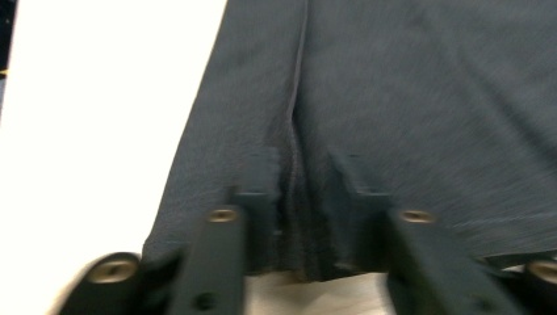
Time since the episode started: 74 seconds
Seen from the camera, which is farther off, point column 476, row 41 or point column 138, row 51? point column 138, row 51
does the spot @ column 406, row 99 exceed 7.4 cm in distance from the camera
(yes/no) yes
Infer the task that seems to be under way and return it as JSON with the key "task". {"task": "handling or folding a piece of fabric"}
Who's closer to the camera, point column 156, row 211 or point column 393, row 80? point column 156, row 211
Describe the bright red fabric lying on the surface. The fabric is dark grey, not bright red.
Roughly how far is the spot @ column 406, row 99 from point column 410, row 79 in the actual scene? In centimeters, please. around 1.7 cm
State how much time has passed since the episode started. 74 seconds have passed since the episode started.
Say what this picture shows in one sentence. A dark grey piece of fabric with a raised fold lies on a bright white surface, with blurry black gripper parts in the foreground.
